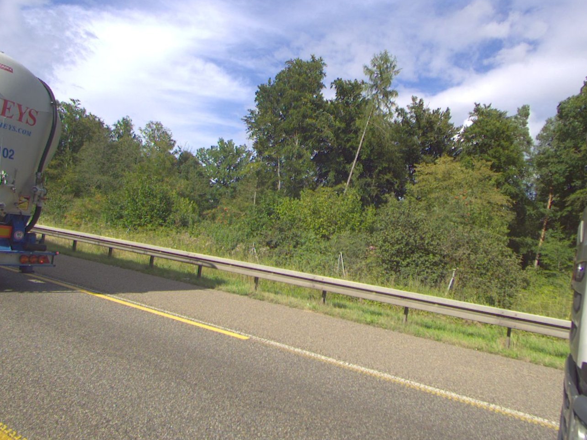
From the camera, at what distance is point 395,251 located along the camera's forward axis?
16.3 meters

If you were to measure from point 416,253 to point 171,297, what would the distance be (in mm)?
10056

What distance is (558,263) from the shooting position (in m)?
47.2

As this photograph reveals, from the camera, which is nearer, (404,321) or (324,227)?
(404,321)

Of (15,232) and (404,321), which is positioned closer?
(15,232)

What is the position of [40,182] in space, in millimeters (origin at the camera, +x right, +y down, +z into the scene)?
(-4366, -619, 7891)

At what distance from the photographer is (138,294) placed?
892 cm

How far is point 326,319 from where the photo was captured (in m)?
8.92

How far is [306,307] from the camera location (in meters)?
9.96

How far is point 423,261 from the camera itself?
1620 centimetres

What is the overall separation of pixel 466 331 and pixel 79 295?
8.03m

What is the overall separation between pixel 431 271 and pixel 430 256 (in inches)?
22.9

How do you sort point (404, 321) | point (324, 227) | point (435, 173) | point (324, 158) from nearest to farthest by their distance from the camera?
point (404, 321) → point (324, 227) → point (435, 173) → point (324, 158)

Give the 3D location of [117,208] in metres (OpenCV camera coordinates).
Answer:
(-10.22, -0.63, 26.43)

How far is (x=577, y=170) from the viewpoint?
172 ft

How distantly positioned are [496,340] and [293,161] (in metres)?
46.3

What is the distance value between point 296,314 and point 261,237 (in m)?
14.8

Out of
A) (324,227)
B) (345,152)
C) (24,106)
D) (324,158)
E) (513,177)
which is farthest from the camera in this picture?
(345,152)

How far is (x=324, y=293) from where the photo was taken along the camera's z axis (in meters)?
12.4

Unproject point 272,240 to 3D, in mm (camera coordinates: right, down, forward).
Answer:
(-1011, 924, 21434)

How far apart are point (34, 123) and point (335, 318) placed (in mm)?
6341

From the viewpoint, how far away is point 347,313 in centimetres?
962

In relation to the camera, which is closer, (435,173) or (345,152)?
(435,173)
